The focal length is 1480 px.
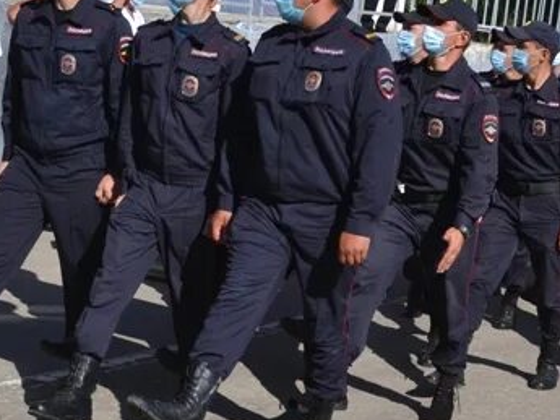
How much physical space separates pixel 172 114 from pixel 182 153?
0.56 ft

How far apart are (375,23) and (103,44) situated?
843 centimetres

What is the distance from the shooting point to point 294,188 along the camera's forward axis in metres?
5.62

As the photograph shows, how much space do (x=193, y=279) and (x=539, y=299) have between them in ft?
7.27

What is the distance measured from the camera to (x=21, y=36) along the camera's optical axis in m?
6.37

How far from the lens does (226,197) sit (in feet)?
19.2

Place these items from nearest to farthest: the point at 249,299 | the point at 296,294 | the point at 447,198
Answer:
the point at 249,299, the point at 447,198, the point at 296,294

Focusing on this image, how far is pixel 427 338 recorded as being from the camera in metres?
8.33

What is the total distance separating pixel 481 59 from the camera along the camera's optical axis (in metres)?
16.4

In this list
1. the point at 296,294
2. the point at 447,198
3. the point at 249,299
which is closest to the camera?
the point at 249,299

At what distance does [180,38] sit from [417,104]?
3.71 feet

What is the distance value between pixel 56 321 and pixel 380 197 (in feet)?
8.75

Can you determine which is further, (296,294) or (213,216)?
(296,294)

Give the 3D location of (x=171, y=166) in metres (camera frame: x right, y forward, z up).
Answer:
(-0.46, 6.16, 0.18)

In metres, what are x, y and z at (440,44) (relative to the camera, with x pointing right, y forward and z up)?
(0.70, 6.51, 0.73)

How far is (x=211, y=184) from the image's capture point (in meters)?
6.03

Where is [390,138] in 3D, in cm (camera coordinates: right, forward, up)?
(41, 556, 27)

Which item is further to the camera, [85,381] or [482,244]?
[482,244]

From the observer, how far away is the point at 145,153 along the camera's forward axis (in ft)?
20.4

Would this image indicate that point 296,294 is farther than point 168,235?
Yes

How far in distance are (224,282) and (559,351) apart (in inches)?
109

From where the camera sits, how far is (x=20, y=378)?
6.44m

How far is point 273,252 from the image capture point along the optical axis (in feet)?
18.6
